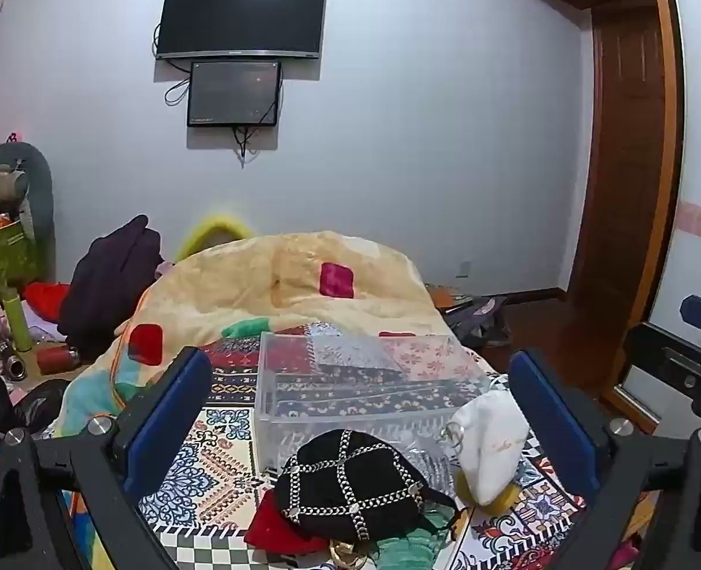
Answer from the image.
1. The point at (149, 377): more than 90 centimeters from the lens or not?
no
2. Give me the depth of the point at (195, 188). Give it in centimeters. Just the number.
145.9
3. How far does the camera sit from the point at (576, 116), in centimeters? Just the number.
176.2
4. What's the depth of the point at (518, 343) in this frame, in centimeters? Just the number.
169.1
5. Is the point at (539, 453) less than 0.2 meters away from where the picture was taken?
no
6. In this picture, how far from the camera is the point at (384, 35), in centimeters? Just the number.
137.0
